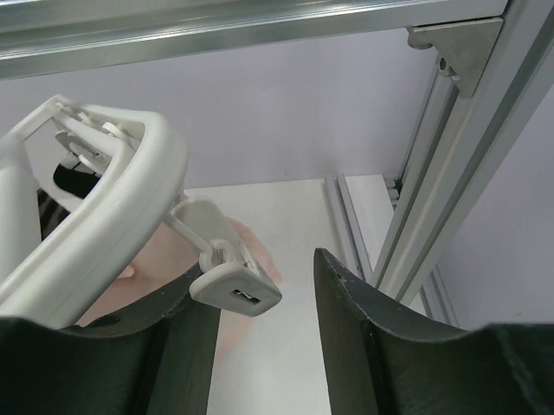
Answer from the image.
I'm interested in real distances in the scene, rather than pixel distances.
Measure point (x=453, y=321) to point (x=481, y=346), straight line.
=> 58.2 cm
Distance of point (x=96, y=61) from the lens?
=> Its depth is about 15.8 cm.
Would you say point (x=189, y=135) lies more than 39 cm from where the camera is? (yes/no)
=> Yes.
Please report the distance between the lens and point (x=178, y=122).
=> Maybe 59.6 cm.
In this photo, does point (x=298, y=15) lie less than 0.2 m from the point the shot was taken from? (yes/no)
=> Yes.
